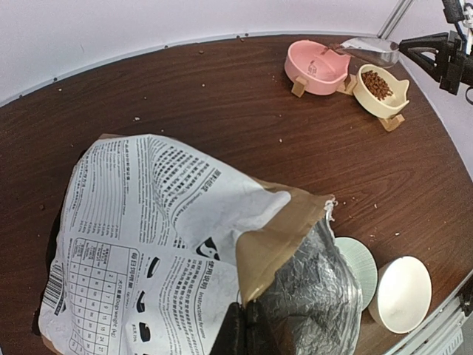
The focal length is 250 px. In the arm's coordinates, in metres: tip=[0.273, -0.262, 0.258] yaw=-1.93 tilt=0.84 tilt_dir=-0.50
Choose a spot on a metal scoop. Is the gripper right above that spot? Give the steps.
Metal scoop: pixel (380, 52)
Where the gripper would land: (217, 294)
Gap right in the picture ≈ 0.218 m
Gap up in the picture ≈ 0.317 m
Picture right, in the arm's axes = (cos(yaw), sin(yaw)) = (cos(-1.93), sin(-1.93)) = (-0.352, -0.936)
Picture up, in the arm's axes = (-sin(yaw), cos(yaw)) = (0.936, -0.352)
Move = gap right × picture right + gap up × picture up = 0.218 × (-0.352, -0.936) + 0.317 × (0.936, -0.352) = (0.220, -0.316) m
Goal = tip + move = (0.273, -0.262) + (0.220, -0.316) = (0.493, -0.578) m
Distance to move = √(0.220² + (-0.316)²) = 0.385 m
Lined up (within 0.02 m)? 0.385 ≥ 0.02, so no
